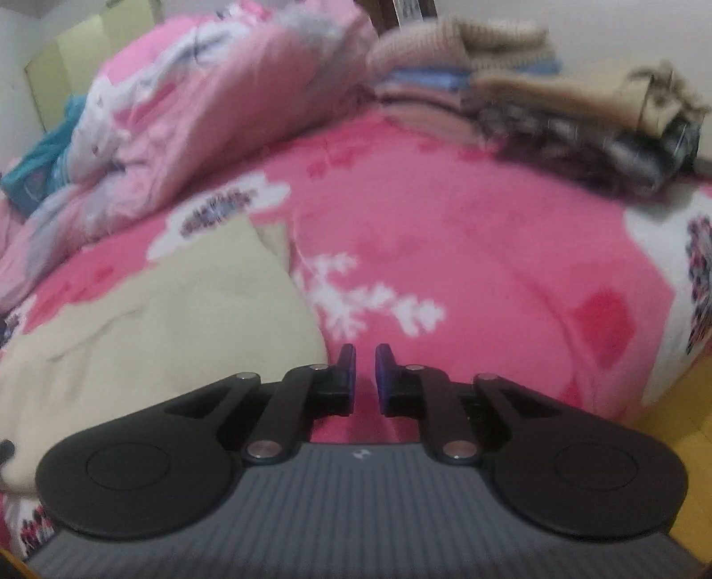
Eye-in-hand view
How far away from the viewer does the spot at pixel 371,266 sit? Approx. 24.1 centimeters.
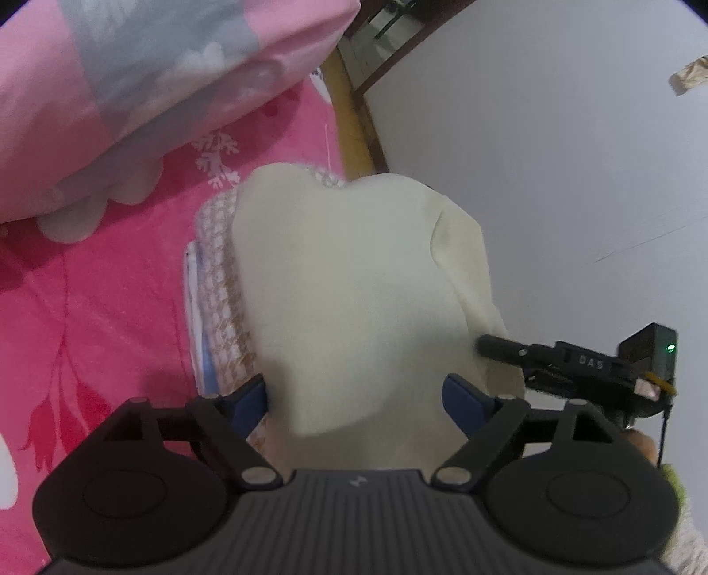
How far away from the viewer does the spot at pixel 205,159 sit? Approx. 38.2 centimeters.
